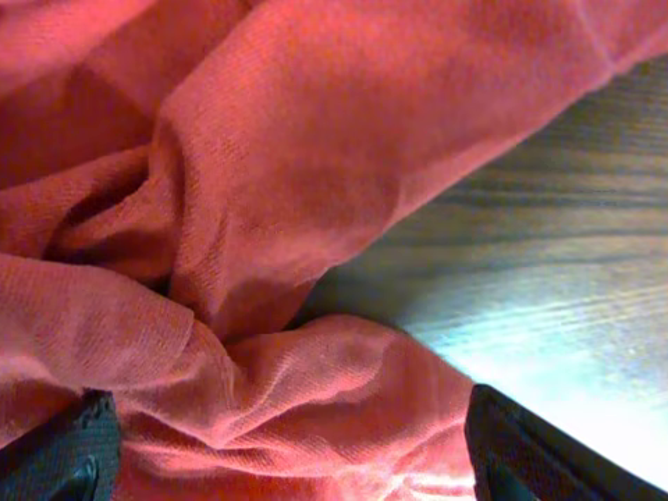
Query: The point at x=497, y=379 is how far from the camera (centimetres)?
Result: 15.3
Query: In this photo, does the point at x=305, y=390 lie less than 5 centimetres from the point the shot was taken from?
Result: no
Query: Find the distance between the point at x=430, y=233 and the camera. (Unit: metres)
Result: 0.128
